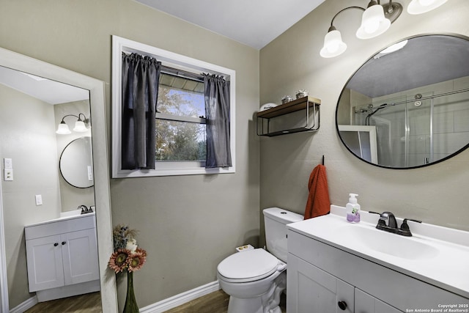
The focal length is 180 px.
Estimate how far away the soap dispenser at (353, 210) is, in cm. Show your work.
Opposite edges: (353, 193), (353, 223)
True span ~ 19.1 cm
Apparent span = 223 - 193 = 30 px
Depth = focal length * true span / apparent span = 180 * 19.1 / 30 = 114.6 cm
